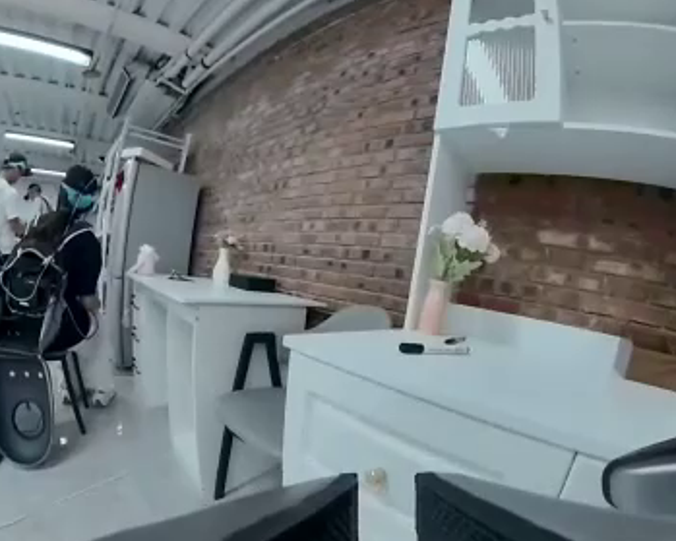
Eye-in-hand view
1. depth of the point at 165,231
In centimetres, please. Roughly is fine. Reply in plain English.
Its depth is about 215 centimeters.
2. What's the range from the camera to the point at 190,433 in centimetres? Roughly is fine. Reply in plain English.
About 103 centimeters.
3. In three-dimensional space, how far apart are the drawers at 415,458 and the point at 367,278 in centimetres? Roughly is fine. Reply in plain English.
Around 94 centimeters.
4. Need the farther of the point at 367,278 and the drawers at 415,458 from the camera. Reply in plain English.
That would be the point at 367,278.
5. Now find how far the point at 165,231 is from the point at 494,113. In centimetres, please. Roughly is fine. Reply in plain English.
I'd say 226 centimeters.
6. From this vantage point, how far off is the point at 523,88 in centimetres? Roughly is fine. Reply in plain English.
Maybe 57 centimeters.
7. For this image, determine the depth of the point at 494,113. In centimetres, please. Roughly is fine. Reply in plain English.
Somewhere near 60 centimeters.
